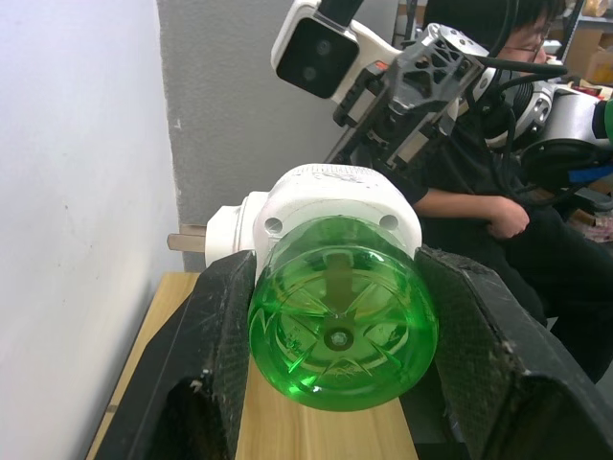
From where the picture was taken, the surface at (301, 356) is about 3in away.
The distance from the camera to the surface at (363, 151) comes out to 9in.
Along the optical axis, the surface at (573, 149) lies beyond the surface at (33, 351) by 2in.
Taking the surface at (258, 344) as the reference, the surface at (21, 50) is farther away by 7in.
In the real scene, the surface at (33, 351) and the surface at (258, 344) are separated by 10in, point to point.
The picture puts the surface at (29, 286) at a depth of 10in.
